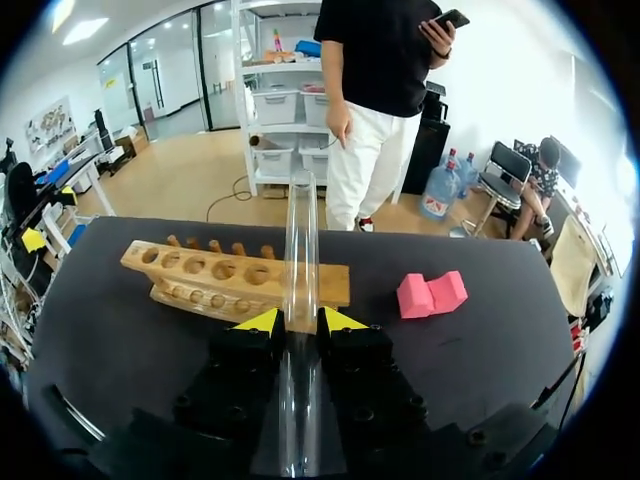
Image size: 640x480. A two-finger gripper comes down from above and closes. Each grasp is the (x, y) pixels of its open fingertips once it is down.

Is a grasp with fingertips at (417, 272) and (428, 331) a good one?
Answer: Yes

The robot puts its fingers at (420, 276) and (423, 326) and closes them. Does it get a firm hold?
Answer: Yes

